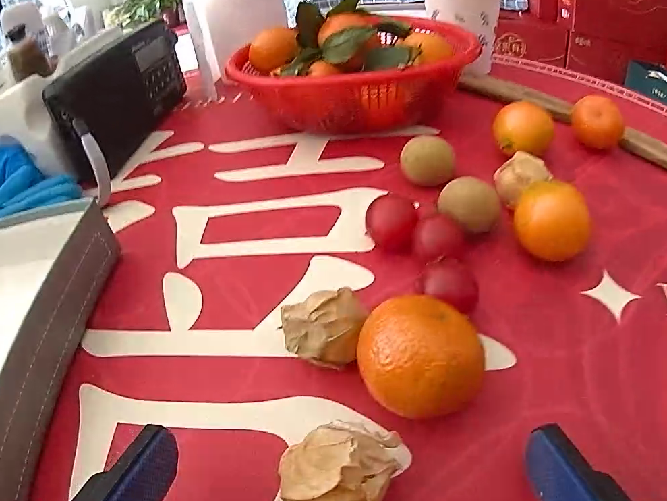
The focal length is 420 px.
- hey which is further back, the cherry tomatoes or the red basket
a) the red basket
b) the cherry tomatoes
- a)
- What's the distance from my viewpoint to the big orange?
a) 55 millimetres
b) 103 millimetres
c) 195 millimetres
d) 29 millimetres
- b)
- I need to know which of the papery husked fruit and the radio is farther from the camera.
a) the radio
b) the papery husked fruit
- a)
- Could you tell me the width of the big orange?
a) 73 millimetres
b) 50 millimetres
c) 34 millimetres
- c)
